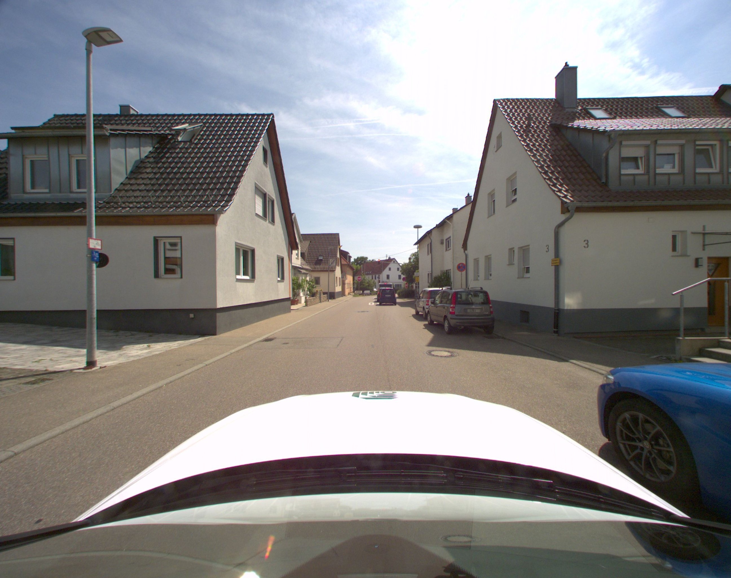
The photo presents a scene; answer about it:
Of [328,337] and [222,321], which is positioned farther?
[222,321]

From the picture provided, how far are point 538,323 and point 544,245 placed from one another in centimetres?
256

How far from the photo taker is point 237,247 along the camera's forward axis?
1066 centimetres

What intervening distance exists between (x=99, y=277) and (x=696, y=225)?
1826 centimetres

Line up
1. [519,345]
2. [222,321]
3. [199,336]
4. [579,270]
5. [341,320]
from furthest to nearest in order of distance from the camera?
[341,320], [222,321], [199,336], [579,270], [519,345]

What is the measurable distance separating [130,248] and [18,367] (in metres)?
4.82

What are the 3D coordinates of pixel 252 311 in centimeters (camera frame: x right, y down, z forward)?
(-504, 101, 1165)

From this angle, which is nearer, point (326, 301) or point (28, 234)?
point (28, 234)

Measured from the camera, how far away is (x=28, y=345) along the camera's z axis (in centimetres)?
652

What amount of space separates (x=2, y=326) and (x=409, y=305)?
830 inches

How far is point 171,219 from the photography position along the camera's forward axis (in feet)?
28.5

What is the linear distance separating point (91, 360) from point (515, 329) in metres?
11.3

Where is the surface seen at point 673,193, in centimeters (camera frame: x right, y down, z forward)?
(875, -267, 790)

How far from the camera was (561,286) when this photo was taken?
807 centimetres

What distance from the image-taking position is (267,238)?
13.2 metres

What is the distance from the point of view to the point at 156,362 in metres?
5.54

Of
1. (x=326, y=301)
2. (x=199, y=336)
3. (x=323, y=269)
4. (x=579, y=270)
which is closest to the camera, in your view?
(x=579, y=270)

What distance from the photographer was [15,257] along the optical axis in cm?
878

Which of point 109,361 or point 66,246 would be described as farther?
point 66,246

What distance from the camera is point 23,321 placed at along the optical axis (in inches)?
354

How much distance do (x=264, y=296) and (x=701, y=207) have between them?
1535 cm

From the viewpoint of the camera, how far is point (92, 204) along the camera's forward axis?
525 centimetres

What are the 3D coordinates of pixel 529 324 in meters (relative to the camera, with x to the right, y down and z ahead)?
(5.65, 1.29, 9.71)
